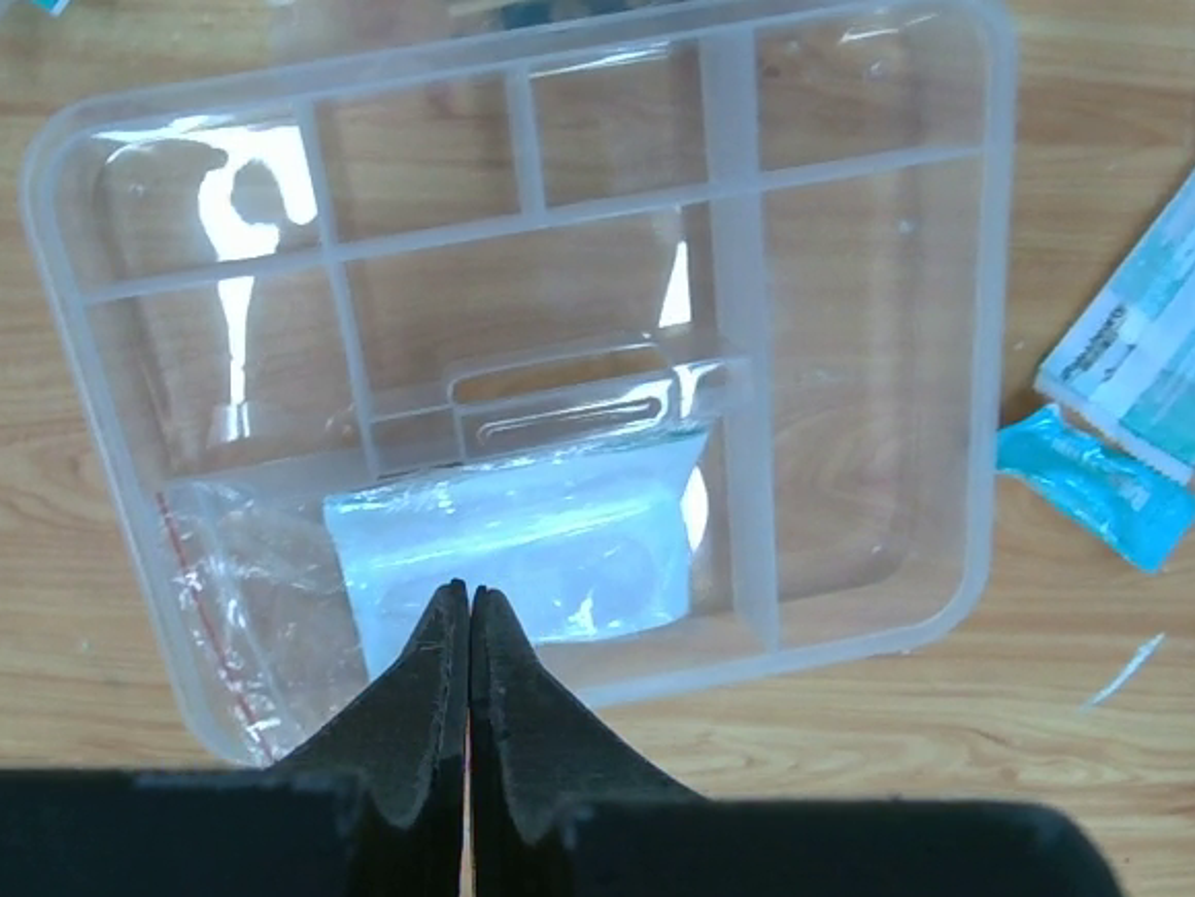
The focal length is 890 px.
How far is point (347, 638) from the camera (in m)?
0.241
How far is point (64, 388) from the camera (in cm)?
21.1
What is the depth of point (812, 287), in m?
0.219
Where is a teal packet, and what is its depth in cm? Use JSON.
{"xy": [1088, 479], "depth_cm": 23.8}
